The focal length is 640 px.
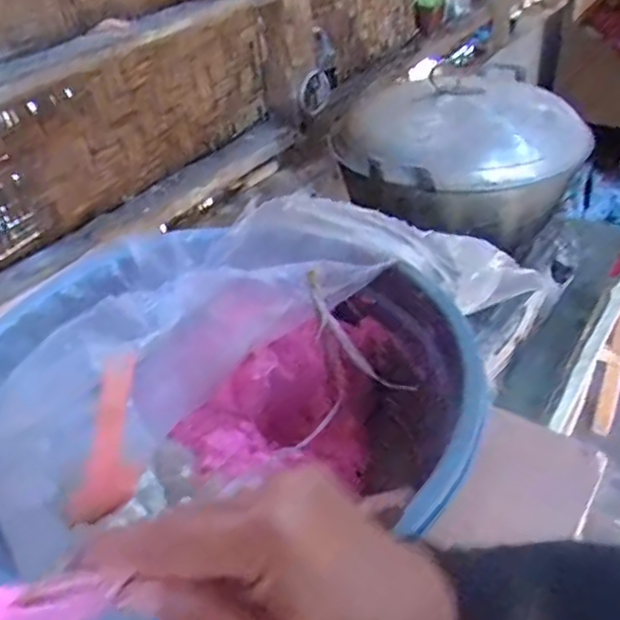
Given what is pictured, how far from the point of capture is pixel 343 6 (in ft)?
4.914

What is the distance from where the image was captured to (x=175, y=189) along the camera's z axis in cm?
126.5

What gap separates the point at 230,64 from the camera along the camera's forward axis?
128.9cm

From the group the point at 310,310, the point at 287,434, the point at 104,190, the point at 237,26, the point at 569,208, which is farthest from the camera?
the point at 569,208

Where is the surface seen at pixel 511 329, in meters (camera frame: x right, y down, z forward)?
(0.341, 0.032, 1.072)

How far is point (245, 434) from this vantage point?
1.902 feet

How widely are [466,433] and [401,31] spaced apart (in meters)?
1.541

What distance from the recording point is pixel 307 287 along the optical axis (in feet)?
1.799

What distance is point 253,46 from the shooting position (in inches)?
51.24

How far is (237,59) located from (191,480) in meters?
0.992

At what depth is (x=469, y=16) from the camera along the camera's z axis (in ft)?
6.681

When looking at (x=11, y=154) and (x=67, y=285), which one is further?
(x=11, y=154)

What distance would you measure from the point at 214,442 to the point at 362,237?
228 millimetres

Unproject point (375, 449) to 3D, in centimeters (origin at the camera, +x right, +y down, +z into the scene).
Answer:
(6.3, 13.5, 61.2)

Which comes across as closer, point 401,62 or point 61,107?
point 61,107

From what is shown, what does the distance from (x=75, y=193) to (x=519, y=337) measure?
79.9 centimetres

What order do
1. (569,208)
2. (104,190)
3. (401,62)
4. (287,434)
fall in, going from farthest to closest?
1. (569,208)
2. (401,62)
3. (104,190)
4. (287,434)

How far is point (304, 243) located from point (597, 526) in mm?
1286

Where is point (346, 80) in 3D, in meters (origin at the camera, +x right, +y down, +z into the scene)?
(0.090, -0.575, 1.592)

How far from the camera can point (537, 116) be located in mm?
1108

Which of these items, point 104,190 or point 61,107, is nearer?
point 61,107

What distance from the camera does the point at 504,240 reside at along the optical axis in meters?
1.138

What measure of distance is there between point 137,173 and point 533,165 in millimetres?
716
